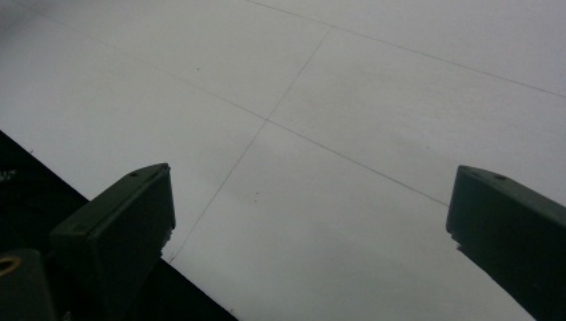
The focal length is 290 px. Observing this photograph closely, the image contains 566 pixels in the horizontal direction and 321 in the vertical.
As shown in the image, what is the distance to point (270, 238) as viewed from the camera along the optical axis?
169 millimetres

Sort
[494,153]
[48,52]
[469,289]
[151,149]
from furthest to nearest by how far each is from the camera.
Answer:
[48,52], [151,149], [494,153], [469,289]

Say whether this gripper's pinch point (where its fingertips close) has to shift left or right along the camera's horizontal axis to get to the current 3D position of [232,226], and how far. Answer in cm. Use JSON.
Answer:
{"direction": "left", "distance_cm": 3.9}

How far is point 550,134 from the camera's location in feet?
0.540

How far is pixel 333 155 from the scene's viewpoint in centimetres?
18.2

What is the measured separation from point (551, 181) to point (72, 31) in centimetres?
39.1

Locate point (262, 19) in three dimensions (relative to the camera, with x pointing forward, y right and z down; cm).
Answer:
(23.9, -1.7, -11.6)

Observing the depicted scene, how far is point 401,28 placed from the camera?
0.211m

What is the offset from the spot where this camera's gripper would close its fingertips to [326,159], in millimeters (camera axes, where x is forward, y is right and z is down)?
(70, 19, -7)

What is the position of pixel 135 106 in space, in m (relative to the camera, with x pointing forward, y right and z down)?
(0.226, -0.115, -0.042)

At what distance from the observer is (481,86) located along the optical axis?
183 millimetres

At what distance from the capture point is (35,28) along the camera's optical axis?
287mm

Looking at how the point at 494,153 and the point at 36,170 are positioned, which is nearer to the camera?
the point at 494,153

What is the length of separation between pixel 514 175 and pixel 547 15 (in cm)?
12.2

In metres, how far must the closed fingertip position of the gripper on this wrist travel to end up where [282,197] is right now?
0.068

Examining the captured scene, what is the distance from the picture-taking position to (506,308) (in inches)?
5.43

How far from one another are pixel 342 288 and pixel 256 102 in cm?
13.2

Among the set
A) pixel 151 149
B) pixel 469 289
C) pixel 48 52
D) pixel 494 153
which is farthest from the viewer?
pixel 48 52

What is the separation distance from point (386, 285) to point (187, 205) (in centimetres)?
12.6

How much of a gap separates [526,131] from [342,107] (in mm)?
107

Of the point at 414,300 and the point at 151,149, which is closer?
the point at 414,300

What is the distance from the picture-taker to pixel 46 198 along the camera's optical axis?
0.690 feet

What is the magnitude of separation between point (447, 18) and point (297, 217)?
17.9cm

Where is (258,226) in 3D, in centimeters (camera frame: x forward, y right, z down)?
(17.3, -1.4, 4.0)

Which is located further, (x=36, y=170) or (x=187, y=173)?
(x=36, y=170)

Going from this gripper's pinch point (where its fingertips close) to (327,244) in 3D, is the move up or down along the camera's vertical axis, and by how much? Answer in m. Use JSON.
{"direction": "down", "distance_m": 0.040}

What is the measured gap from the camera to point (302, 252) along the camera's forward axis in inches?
6.43
